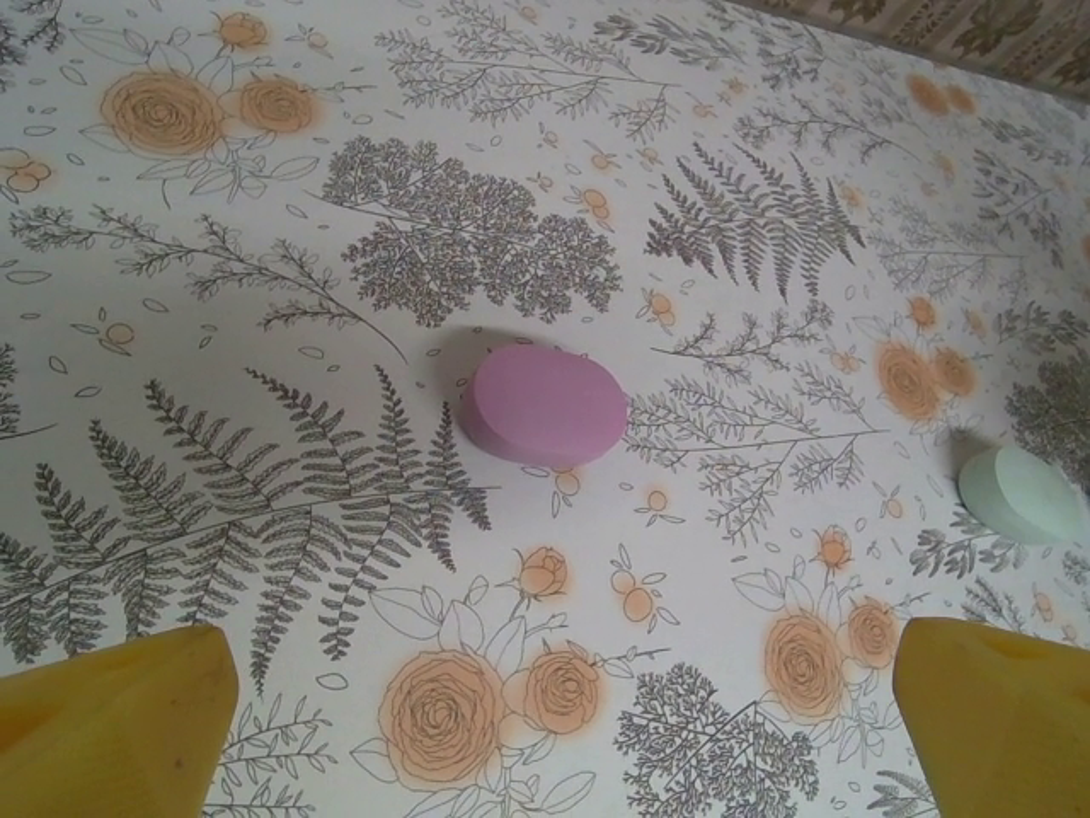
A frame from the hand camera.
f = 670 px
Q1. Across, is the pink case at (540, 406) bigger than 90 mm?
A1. No.

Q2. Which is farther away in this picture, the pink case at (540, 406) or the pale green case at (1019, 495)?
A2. pale green case

